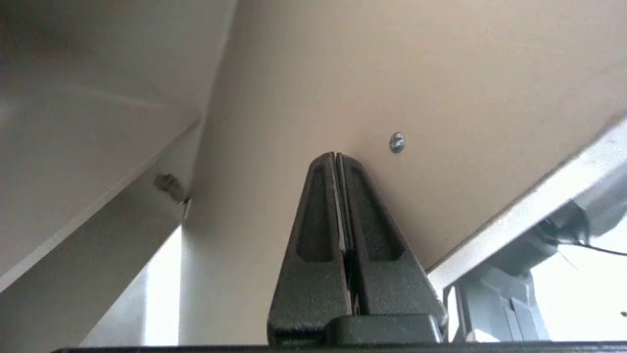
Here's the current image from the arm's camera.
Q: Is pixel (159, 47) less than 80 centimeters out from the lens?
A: Yes
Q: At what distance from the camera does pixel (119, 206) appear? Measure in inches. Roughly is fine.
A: 24 inches
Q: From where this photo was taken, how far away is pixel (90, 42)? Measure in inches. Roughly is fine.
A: 17 inches
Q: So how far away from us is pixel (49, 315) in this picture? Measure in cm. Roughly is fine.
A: 45 centimeters
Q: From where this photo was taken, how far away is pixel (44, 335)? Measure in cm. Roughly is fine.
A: 44 centimeters
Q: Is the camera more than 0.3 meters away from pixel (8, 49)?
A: Yes
